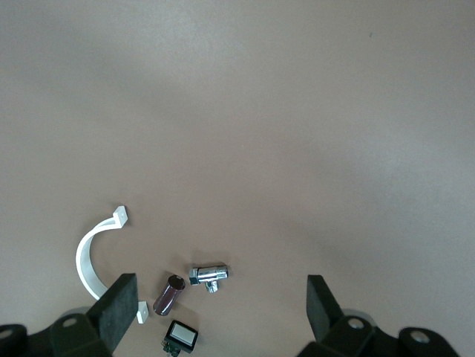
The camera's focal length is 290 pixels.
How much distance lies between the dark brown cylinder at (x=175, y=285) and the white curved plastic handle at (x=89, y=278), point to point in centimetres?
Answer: 14.6
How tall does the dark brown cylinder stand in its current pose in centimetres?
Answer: 2.7
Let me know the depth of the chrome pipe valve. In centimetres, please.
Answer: 43.4
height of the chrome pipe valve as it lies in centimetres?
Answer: 2.1
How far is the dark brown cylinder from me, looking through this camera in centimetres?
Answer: 44.4
